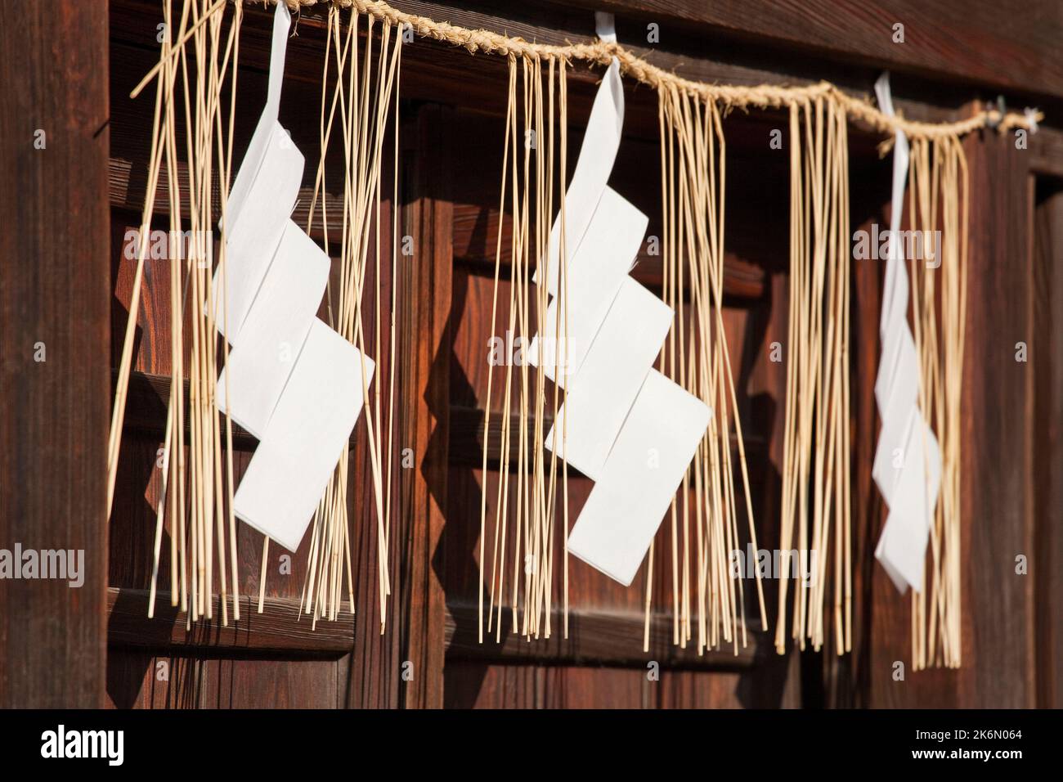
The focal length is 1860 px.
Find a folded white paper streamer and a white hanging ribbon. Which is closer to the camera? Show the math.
Folded white paper streamer: at (613, 363), depth ≈ 122.2 cm
White hanging ribbon: at (899, 406), depth ≈ 135.6 cm
Depths: 122.2 < 135.6
Closer: folded white paper streamer
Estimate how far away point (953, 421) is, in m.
1.376
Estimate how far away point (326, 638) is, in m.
1.232
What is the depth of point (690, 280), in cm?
130.2
